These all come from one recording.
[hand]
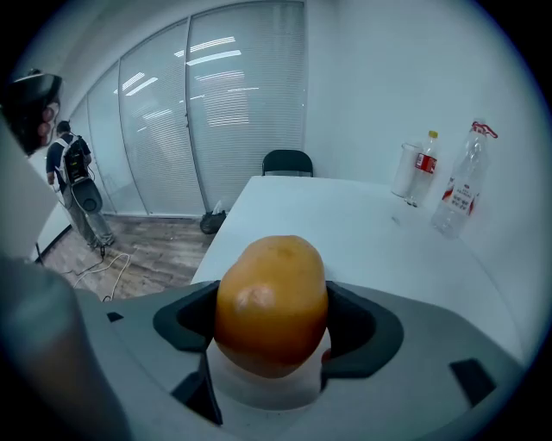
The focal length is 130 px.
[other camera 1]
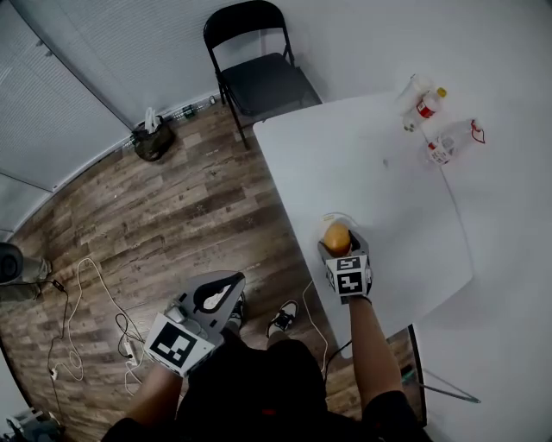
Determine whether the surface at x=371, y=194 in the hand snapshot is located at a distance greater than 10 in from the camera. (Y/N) Y
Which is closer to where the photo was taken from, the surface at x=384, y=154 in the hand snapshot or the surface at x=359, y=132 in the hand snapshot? surface at x=384, y=154 in the hand snapshot
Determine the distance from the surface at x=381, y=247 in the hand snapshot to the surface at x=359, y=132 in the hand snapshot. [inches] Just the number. 30.8
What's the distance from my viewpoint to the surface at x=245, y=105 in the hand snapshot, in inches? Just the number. 37.3
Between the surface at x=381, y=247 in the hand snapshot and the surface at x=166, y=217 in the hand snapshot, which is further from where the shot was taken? surface at x=166, y=217 in the hand snapshot
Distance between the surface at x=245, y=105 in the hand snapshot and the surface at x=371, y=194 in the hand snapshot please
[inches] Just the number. 49.3
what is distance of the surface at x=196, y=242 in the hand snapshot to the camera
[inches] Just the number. 49.0
